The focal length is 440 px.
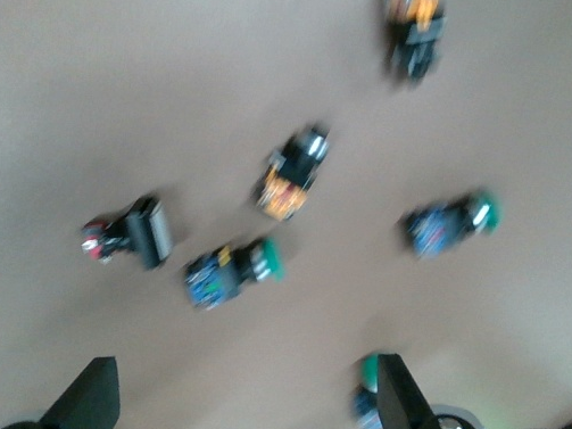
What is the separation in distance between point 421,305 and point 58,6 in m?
0.411

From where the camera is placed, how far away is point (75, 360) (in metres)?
0.396

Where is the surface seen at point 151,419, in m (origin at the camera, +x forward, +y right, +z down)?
(0.440, -0.134, 0.205)

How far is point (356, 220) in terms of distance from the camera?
15.80 inches

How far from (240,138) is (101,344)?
22.5 centimetres

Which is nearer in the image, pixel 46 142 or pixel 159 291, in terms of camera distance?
pixel 46 142

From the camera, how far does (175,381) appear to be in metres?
0.429

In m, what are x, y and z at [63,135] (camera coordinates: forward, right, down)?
(0.321, -0.166, -0.058)

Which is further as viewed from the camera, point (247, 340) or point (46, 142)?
point (247, 340)

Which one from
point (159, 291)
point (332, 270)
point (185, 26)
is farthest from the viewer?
point (332, 270)

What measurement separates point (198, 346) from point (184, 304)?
1.94 inches

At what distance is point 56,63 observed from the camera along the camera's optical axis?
11.86 inches

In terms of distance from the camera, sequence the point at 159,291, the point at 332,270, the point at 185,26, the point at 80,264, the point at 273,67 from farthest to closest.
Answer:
the point at 332,270
the point at 159,291
the point at 80,264
the point at 273,67
the point at 185,26

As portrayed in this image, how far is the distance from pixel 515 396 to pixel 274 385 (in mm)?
309

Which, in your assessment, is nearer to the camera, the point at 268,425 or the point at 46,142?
the point at 46,142

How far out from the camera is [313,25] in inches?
12.91

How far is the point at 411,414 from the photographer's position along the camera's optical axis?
115 mm

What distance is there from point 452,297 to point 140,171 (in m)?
0.333

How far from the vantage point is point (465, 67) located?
367mm

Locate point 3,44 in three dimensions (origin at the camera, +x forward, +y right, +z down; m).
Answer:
(0.290, -0.192, -0.115)

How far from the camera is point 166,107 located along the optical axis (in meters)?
0.329

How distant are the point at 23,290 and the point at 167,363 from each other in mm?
144

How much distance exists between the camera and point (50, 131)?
0.318 m
